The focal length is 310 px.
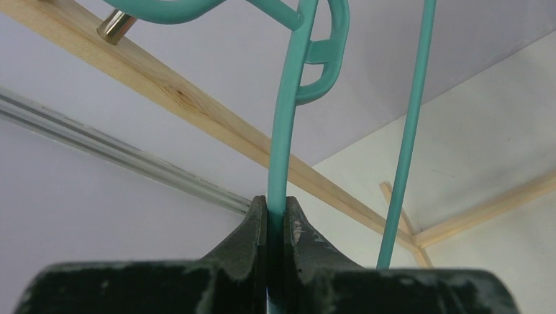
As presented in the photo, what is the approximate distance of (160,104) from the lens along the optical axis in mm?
181

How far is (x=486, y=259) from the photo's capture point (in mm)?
475

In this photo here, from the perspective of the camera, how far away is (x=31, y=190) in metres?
0.458

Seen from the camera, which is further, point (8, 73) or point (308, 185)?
point (8, 73)

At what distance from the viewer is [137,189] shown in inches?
23.76

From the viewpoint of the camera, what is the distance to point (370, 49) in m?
0.526

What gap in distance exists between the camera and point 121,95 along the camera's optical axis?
0.518 m

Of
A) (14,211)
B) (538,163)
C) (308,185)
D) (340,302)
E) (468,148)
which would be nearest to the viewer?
(340,302)

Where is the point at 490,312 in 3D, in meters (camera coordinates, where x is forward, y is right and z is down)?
(0.030, 0.021, 0.016)

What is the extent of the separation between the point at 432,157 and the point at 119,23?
1.909 feet

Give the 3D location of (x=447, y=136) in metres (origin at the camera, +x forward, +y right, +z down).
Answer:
(0.593, 0.326, -0.040)

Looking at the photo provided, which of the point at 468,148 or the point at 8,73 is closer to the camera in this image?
the point at 8,73

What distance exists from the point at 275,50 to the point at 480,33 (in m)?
0.358

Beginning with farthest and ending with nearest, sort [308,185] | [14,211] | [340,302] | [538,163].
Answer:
1. [538,163]
2. [14,211]
3. [308,185]
4. [340,302]

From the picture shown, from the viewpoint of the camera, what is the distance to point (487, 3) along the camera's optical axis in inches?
19.42

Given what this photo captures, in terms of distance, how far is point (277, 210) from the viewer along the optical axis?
0.115 meters

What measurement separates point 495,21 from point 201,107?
56.6cm

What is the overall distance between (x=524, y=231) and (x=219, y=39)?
1.795ft

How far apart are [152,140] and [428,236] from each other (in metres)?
0.540

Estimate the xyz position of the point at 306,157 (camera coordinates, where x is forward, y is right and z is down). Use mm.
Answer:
(732, 68, 0)

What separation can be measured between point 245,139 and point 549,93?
571 mm

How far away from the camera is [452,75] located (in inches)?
23.65

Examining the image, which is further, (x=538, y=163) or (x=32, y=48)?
(x=538, y=163)
